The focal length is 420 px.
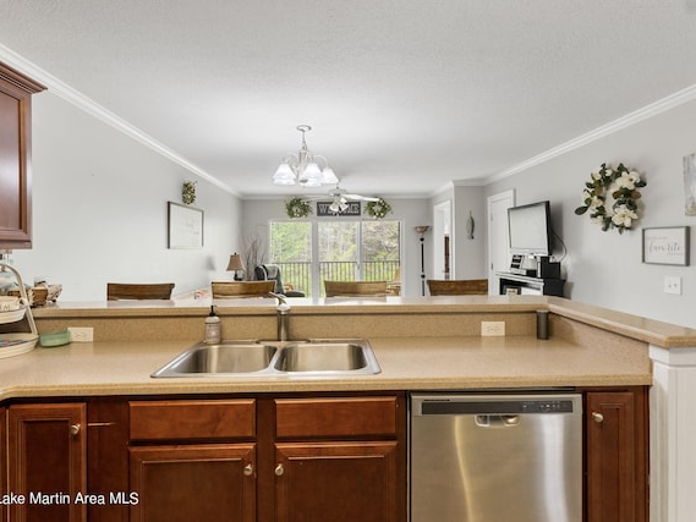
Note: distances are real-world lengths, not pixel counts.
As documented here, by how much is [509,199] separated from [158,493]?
536 cm

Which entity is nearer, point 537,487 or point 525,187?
point 537,487

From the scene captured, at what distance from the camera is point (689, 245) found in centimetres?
289

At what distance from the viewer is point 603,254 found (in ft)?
12.6

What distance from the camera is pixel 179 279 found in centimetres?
464

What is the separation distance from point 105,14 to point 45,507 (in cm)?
196

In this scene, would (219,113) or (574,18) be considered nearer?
(574,18)

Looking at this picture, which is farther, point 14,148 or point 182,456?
point 14,148

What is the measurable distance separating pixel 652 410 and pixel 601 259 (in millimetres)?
2803

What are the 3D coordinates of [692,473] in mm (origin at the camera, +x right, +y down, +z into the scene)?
(1113, 688, 1380)

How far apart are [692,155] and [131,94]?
3.78 m

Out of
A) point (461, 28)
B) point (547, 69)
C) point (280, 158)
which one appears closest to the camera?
point (461, 28)

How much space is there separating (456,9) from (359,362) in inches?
63.6

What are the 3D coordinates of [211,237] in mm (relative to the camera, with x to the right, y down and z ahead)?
(-1931, -327, 5814)

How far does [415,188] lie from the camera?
24.1 feet

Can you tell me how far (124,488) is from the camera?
4.38 feet

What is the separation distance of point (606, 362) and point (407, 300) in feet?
3.11

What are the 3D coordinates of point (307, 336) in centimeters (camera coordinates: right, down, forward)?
(-20, 37, 206)

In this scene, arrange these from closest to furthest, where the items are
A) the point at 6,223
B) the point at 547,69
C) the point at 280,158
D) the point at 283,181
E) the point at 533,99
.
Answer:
the point at 6,223, the point at 547,69, the point at 533,99, the point at 283,181, the point at 280,158

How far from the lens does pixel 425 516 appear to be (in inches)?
55.4

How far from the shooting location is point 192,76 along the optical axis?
2.47m

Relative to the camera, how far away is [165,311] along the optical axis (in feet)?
6.60

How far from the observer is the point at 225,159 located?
4.78 meters
